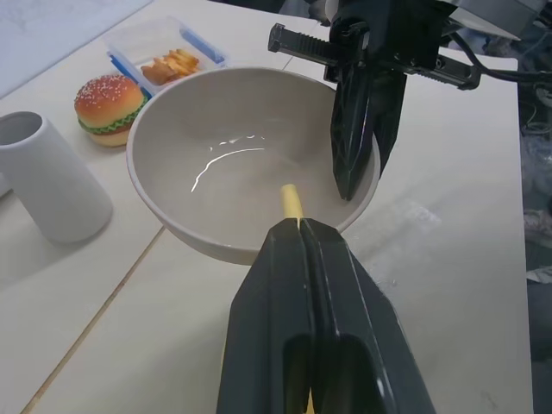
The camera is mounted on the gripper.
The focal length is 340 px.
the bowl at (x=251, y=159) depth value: 8.3 in
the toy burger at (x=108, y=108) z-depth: 15.2 in
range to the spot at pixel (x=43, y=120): 10.9 in
